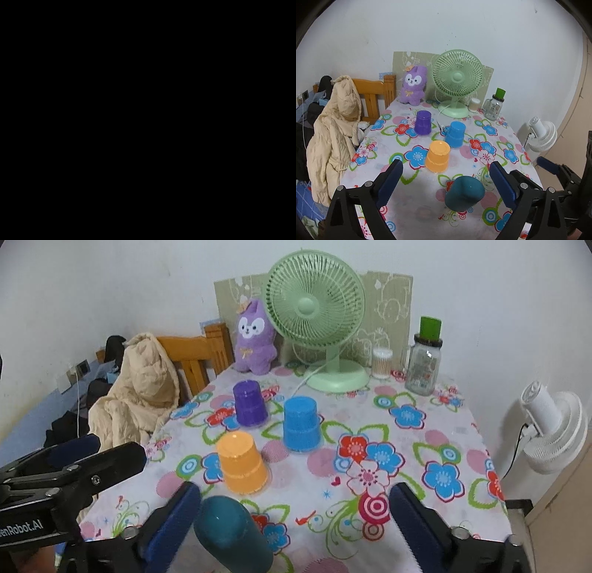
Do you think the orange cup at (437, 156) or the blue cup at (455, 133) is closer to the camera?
The orange cup.
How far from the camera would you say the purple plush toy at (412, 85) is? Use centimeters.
54.0 centimetres.
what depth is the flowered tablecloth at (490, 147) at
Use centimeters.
43.8 centimetres.
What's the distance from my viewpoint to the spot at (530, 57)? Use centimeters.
49.5 centimetres.
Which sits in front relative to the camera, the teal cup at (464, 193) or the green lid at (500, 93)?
The teal cup.
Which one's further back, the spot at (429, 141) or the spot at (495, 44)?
The spot at (495, 44).
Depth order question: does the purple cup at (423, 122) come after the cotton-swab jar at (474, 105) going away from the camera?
No.
